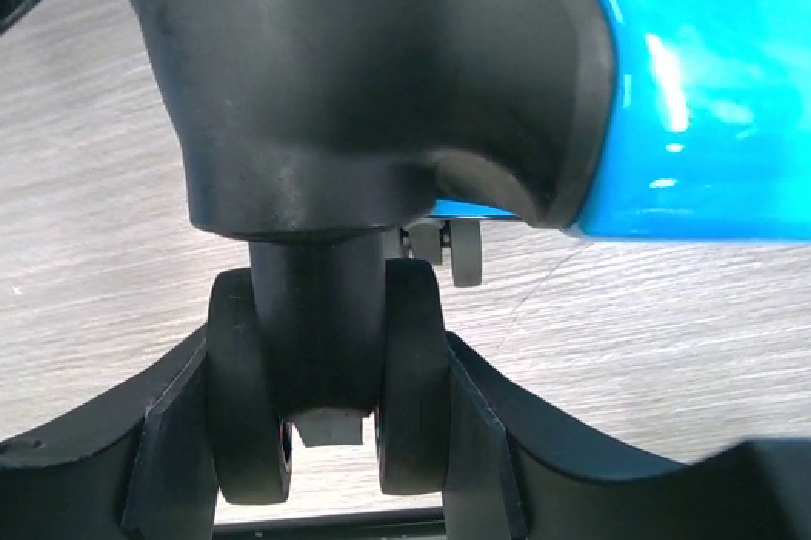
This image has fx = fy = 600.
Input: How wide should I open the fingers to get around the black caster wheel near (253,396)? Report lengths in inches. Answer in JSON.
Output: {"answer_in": 0.5}
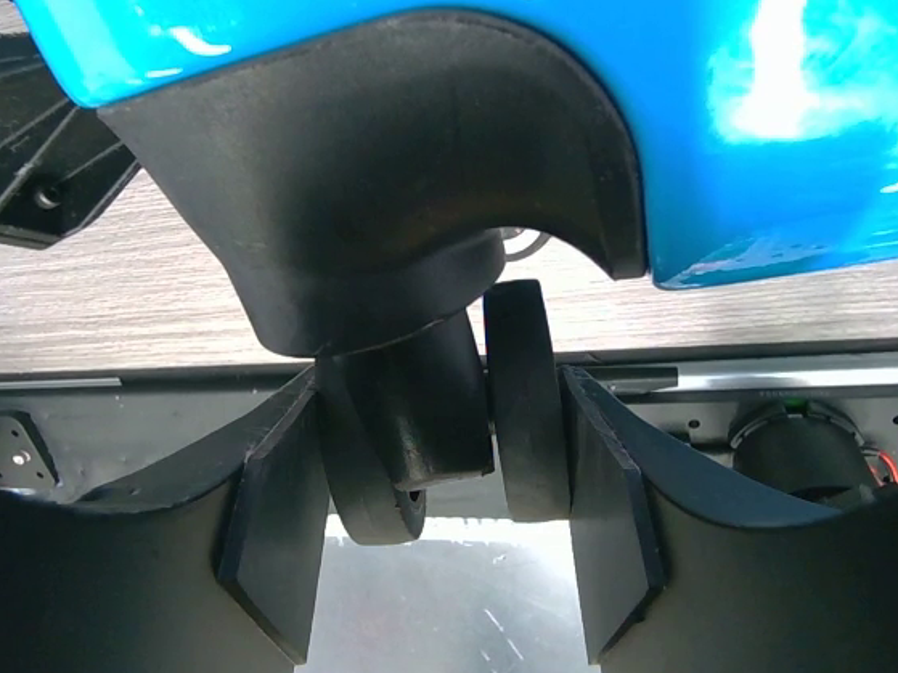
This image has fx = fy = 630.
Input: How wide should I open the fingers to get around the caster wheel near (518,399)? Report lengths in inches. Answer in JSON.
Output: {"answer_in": 0.5}
